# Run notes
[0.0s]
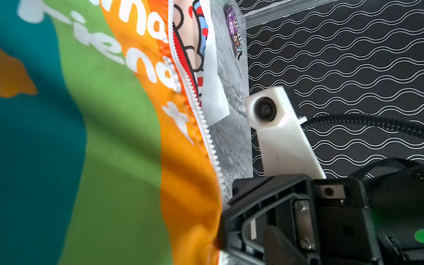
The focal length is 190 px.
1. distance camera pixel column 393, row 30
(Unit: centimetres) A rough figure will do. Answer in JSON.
{"answer_cm": 56}
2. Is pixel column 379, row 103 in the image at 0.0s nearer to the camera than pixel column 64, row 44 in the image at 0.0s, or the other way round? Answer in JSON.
{"answer": "pixel column 64, row 44 in the image at 0.0s"}
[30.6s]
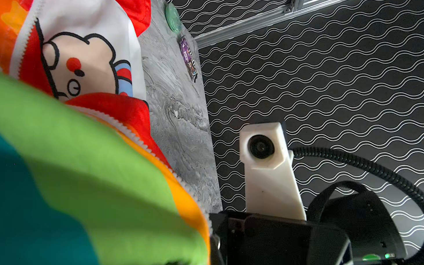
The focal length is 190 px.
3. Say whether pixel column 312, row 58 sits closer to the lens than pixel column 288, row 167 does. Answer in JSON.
{"answer": false}
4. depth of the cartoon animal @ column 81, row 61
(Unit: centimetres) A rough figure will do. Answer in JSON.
{"answer_cm": 17}
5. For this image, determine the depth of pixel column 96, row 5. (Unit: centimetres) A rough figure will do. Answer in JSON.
{"answer_cm": 18}
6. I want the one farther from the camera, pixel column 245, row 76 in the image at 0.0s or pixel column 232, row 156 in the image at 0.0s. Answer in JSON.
{"answer": "pixel column 245, row 76 in the image at 0.0s"}
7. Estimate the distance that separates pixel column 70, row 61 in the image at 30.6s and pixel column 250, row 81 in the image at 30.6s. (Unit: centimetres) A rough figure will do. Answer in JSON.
{"answer_cm": 67}
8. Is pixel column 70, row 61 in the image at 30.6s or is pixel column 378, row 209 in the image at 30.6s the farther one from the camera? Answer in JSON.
{"answer": "pixel column 378, row 209 in the image at 30.6s"}
